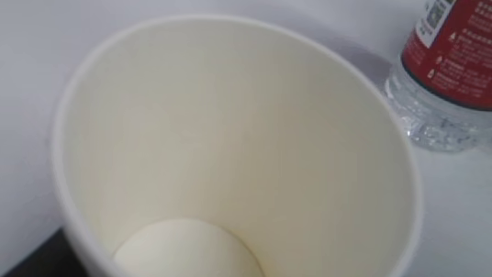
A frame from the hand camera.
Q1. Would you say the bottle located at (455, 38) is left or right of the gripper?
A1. Pretty sure it's right.

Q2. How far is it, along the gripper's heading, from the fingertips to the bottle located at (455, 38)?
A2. I'd say 10.8cm.

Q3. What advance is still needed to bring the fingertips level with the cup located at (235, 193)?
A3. Approx. 2.9cm.

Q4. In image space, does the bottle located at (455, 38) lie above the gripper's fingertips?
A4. Yes.

